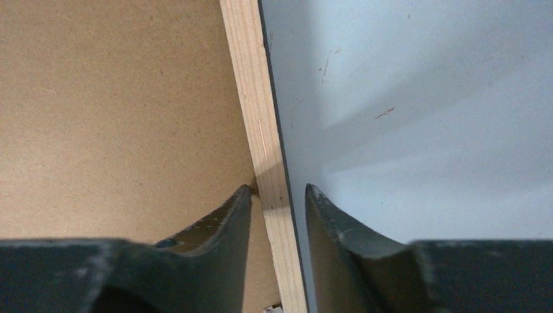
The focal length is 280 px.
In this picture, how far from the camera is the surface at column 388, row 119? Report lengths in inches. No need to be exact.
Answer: 6 inches
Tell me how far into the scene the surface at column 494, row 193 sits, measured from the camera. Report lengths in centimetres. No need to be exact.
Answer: 16 centimetres
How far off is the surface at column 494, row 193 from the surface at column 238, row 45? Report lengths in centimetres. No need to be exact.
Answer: 16 centimetres
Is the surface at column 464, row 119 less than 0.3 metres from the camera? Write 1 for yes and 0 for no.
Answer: 1
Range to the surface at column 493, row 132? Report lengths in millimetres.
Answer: 147 millimetres
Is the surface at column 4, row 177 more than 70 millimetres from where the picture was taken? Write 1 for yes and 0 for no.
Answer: 1
